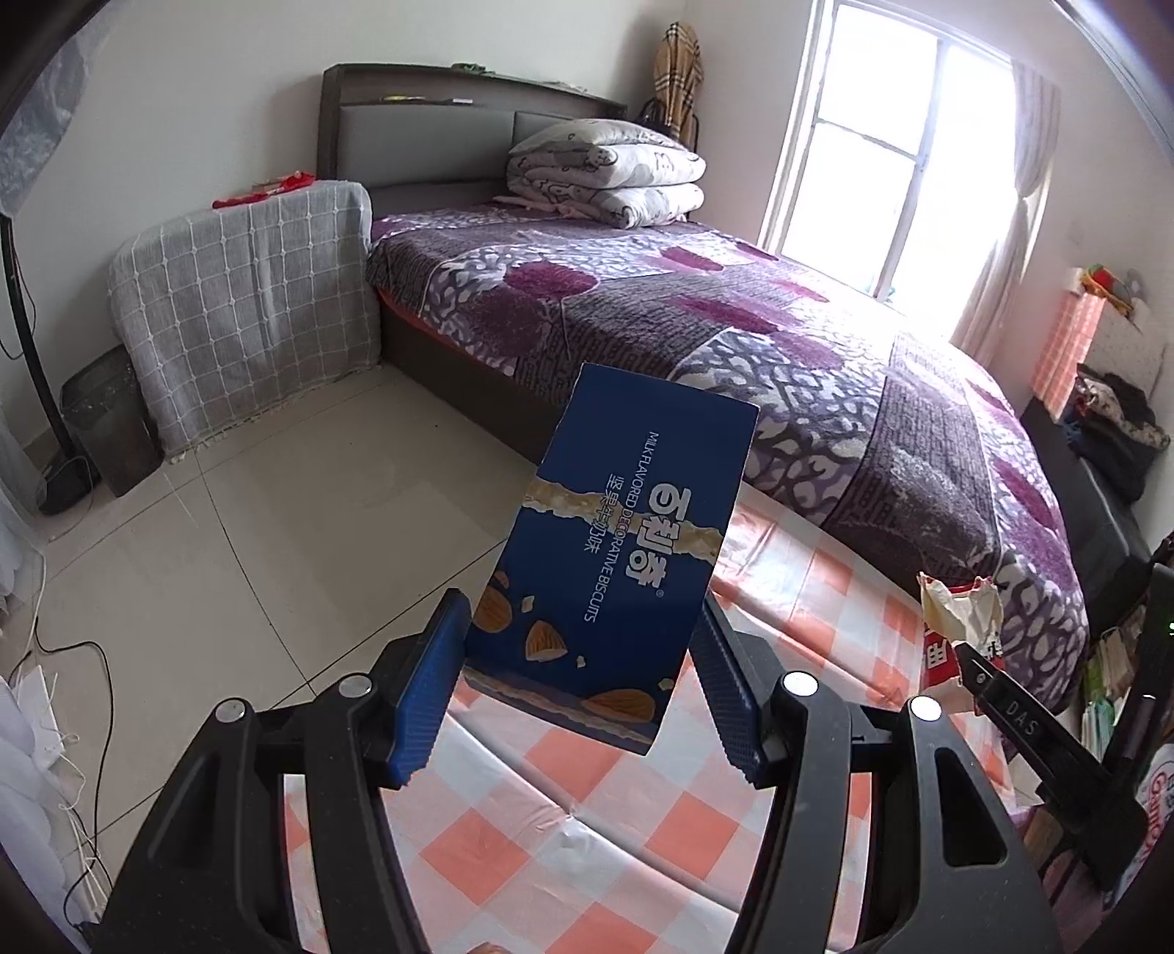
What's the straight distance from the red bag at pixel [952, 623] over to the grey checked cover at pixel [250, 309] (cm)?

121 centimetres

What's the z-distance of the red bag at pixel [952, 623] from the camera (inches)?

7 inches

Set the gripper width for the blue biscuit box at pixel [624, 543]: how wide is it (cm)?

5 centimetres

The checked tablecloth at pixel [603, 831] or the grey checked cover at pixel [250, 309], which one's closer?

the checked tablecloth

